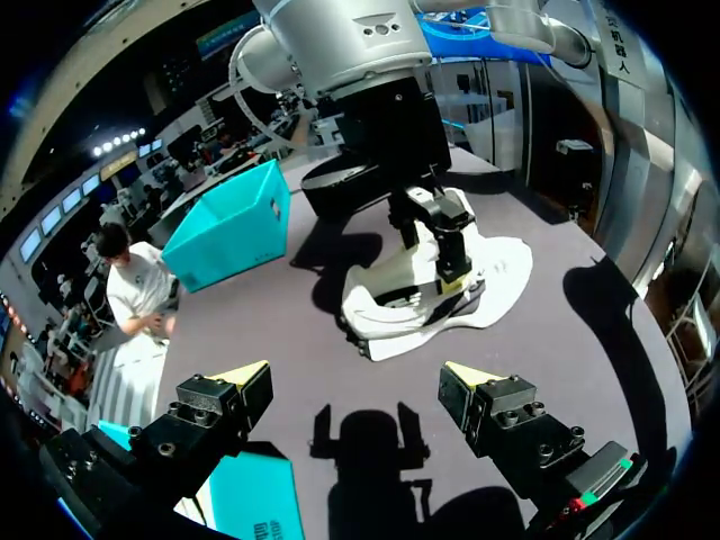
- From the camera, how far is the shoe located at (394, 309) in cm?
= 26
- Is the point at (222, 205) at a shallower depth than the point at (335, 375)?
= Nope.
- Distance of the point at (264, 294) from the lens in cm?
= 45
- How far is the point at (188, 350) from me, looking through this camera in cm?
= 39
